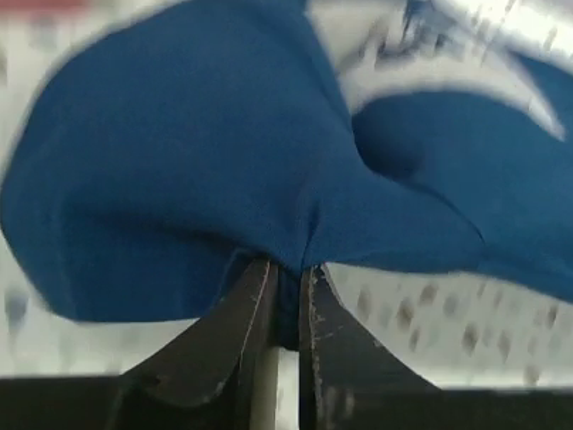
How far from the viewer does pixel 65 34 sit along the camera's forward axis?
411 millimetres

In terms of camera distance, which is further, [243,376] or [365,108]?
[365,108]

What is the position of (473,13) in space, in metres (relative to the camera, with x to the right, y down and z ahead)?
(0.217, -0.234, 0.615)

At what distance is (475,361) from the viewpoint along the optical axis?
0.491 metres

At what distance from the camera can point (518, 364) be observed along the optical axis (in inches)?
20.12

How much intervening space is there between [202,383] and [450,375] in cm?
44.7

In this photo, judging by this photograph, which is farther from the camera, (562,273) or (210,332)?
(562,273)

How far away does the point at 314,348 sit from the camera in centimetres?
8.7

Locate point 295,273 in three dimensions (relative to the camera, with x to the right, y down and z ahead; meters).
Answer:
(0.002, 0.013, 0.130)

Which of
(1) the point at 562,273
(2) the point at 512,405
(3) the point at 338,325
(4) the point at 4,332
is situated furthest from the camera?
(4) the point at 4,332

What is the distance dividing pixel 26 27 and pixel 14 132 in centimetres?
8.2

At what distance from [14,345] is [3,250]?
0.059 metres

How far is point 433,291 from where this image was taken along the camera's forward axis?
49.2 centimetres

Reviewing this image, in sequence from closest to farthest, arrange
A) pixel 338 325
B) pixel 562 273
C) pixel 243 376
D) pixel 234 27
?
pixel 243 376, pixel 338 325, pixel 234 27, pixel 562 273

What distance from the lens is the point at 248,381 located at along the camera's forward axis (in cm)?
7.3

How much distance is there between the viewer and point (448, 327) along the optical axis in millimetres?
488

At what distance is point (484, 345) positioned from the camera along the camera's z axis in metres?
0.499

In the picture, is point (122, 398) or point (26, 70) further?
point (26, 70)

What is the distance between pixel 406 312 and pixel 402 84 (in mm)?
247

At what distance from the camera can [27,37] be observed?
0.398 metres

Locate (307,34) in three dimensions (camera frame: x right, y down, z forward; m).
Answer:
(0.010, -0.085, 0.256)

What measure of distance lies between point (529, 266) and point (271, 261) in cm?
19.5
